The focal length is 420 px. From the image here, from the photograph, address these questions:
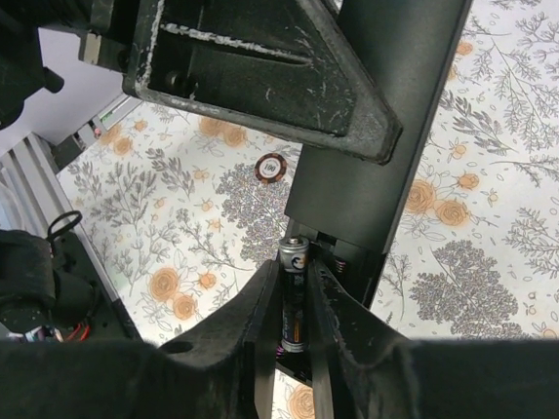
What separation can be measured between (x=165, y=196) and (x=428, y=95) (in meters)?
0.463

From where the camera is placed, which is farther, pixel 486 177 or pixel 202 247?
pixel 202 247

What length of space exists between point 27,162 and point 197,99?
613 mm

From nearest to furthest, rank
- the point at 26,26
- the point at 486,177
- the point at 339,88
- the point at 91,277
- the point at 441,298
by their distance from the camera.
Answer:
1. the point at 339,88
2. the point at 26,26
3. the point at 441,298
4. the point at 486,177
5. the point at 91,277

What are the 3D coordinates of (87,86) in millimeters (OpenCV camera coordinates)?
(-294, -189, 659)

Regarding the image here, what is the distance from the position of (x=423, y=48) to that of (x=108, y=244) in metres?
0.506

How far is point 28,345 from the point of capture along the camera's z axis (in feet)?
0.115

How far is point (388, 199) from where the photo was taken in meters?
0.129

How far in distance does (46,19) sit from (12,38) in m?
0.026

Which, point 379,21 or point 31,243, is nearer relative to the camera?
point 379,21

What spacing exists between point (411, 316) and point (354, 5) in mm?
335

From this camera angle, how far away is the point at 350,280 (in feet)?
0.448

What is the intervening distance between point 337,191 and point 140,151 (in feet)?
1.649

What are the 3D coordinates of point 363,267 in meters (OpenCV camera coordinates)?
(0.027, 0.019, 0.135)

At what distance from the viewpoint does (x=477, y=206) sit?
419 mm

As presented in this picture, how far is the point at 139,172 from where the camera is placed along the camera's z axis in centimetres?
57.4

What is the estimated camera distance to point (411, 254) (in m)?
0.423

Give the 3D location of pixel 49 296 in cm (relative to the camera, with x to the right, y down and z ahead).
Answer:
(-22.5, 8.6, 41.8)

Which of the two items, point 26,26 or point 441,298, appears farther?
point 441,298

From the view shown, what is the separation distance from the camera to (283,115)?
13.2cm

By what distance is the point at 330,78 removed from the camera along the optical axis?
124 mm

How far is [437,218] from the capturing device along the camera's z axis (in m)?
0.427

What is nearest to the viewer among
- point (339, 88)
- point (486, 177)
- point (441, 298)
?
point (339, 88)
